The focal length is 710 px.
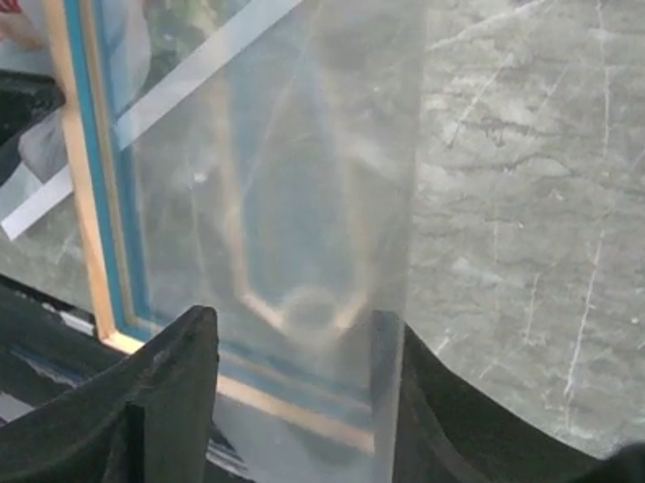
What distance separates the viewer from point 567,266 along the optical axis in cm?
30.2

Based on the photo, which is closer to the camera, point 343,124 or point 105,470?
point 105,470

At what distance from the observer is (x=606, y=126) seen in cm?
26.8

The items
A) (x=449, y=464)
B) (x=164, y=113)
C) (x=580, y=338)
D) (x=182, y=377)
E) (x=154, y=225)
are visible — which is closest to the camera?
(x=449, y=464)

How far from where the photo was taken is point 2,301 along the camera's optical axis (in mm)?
527

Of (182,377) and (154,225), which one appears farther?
(154,225)

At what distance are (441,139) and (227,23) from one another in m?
0.110

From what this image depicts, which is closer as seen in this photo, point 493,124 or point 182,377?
point 182,377

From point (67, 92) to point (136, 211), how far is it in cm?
7.9

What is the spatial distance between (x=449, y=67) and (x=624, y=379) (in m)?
0.158

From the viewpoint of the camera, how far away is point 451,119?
295 mm

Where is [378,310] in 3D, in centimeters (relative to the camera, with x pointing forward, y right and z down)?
(36.2, 2.8, 3.5)

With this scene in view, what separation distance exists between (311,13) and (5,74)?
0.155 metres

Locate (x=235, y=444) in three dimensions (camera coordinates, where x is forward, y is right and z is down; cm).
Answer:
(47.3, -5.8, 13.5)

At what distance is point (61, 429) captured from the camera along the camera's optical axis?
81mm

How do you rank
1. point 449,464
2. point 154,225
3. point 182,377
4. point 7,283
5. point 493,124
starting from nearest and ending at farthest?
1. point 449,464
2. point 182,377
3. point 493,124
4. point 154,225
5. point 7,283

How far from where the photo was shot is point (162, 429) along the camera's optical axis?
0.095 metres

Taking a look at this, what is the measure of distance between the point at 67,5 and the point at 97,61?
30mm

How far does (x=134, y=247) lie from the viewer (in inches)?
16.72

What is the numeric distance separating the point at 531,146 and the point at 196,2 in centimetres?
16.2

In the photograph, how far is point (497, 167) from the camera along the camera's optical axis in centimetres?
29.6

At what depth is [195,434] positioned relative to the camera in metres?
0.120

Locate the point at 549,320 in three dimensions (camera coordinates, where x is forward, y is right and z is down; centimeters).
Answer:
(31.9, 10.2, 3.5)
